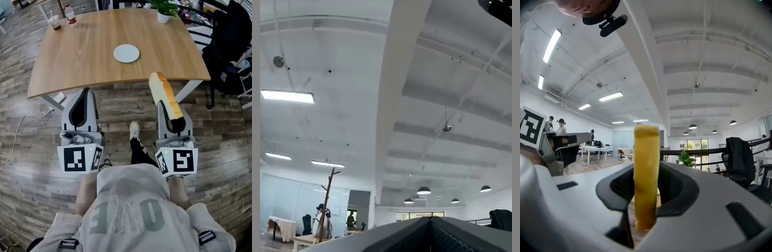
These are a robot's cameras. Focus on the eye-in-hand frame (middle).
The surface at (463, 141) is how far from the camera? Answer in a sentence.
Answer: Its depth is about 4.0 m.
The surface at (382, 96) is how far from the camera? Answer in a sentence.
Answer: Its depth is about 1.3 m.
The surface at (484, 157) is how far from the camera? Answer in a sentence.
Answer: Its depth is about 4.7 m.
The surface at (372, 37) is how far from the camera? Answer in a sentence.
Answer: Its depth is about 2.3 m.
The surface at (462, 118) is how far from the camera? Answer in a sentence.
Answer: Its depth is about 3.4 m.
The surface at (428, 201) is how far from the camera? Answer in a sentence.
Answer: Its depth is about 5.7 m.
